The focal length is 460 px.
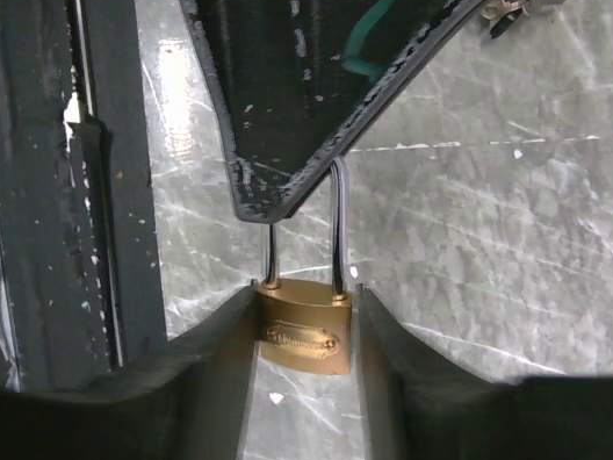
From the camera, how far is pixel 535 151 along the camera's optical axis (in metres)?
0.32

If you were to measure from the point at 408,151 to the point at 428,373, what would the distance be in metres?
0.26

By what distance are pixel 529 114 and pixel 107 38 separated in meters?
0.29

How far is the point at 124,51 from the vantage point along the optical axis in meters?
0.31

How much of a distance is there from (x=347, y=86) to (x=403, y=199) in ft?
0.75

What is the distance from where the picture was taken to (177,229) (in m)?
0.31

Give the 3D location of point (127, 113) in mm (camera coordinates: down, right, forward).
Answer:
(-78, -119, 309)

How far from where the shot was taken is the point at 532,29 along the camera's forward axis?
311 mm

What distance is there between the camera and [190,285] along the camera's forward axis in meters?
0.32

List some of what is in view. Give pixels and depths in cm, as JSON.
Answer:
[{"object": "lock", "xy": [305, 335], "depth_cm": 13.6}, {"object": "key", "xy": [519, 4], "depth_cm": 28.4}, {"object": "grey marbled table", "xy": [499, 232], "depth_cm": 32.2}]

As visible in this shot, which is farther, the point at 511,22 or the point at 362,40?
the point at 511,22

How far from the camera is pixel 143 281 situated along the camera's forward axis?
1.041 ft

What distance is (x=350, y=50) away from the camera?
0.09 meters

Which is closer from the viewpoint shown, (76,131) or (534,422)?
(534,422)

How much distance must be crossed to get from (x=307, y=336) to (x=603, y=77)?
1.014ft

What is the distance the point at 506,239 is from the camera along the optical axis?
0.32 metres

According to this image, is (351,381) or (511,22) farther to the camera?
(351,381)

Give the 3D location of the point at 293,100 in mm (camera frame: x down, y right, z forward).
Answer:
(-29, -3, 102)
